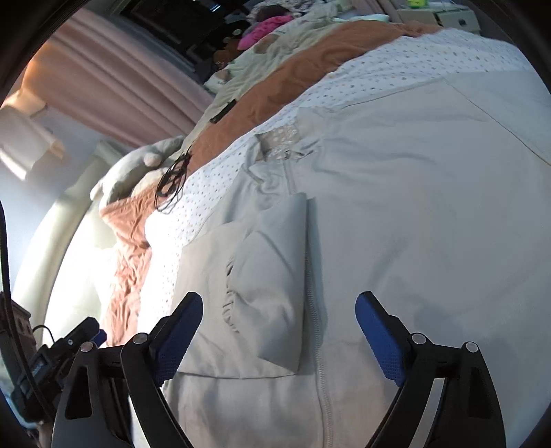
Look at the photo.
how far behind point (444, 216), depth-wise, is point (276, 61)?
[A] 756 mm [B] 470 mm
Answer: B
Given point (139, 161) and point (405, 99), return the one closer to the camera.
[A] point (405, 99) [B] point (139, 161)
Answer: A
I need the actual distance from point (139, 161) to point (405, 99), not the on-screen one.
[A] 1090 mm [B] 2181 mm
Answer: A
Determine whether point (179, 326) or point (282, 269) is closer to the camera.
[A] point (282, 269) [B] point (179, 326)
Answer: B
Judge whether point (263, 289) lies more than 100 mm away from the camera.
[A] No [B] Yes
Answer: B
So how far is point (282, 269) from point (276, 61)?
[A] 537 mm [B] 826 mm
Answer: B
